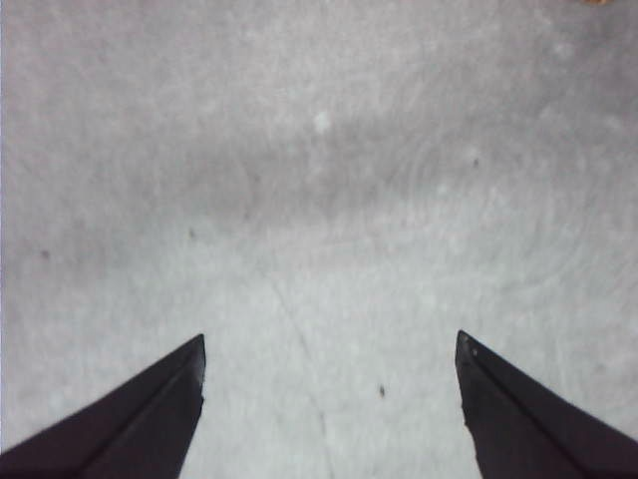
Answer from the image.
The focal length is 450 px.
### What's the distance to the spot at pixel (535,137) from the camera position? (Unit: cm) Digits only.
23.2

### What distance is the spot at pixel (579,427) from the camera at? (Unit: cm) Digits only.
8.1

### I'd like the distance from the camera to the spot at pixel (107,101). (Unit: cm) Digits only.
22.7

